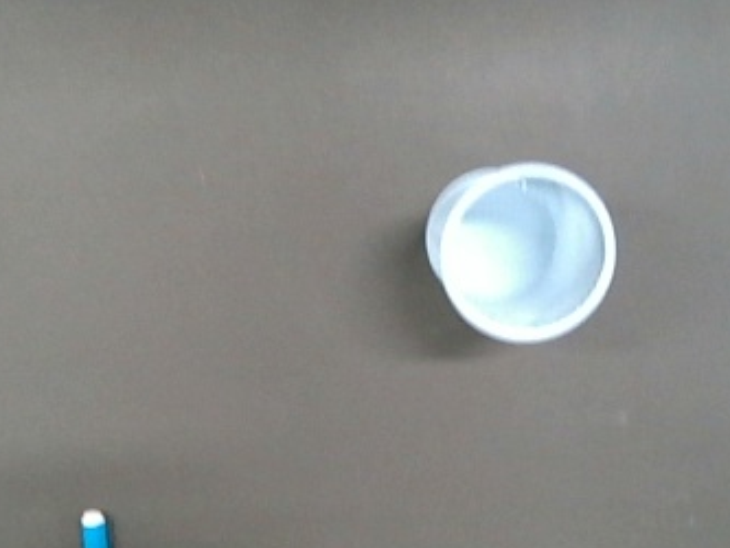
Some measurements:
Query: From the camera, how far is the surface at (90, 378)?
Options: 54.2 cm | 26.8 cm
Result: 54.2 cm
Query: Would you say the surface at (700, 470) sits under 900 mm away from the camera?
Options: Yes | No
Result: Yes
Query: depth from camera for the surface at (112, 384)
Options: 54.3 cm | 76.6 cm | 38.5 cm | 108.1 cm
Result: 54.3 cm
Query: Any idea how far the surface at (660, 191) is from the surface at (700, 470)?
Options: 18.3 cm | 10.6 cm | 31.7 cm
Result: 18.3 cm
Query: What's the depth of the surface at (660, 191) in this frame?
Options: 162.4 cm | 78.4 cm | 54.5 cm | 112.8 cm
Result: 54.5 cm
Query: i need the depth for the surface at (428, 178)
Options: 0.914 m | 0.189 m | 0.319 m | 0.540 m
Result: 0.540 m
